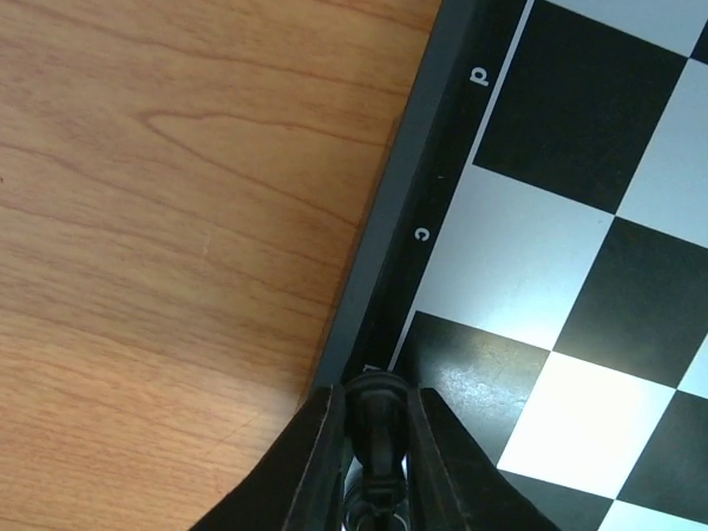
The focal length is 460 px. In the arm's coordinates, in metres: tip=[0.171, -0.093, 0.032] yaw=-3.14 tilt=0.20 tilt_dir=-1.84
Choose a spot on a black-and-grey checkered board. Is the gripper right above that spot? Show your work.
Black-and-grey checkered board: at (583, 318)
Where the gripper would land: (376, 416)
Offset right in the image ≈ 0.045 m
Offset up in the image ≈ 0.018 m
Image right, in the arm's axes = (cos(yaw), sin(yaw)) = (cos(-3.14), sin(-3.14)) = (-1.000, -0.002)
Image up, in the arm's axes = (-sin(yaw), cos(yaw)) = (0.002, -1.000)
Move = offset right × image right + offset up × image up = 0.045 × (-1.000, -0.002) + 0.018 × (0.002, -1.000) = (-0.045, -0.018) m
Goal = tip + move = (0.171, -0.093) + (-0.045, -0.018) = (0.126, -0.111) m
Length of the move = √((-0.045)² + (-0.018)²) = 0.048 m
Lined up (within 0.02 m)? 0.048 ≥ 0.02, so no
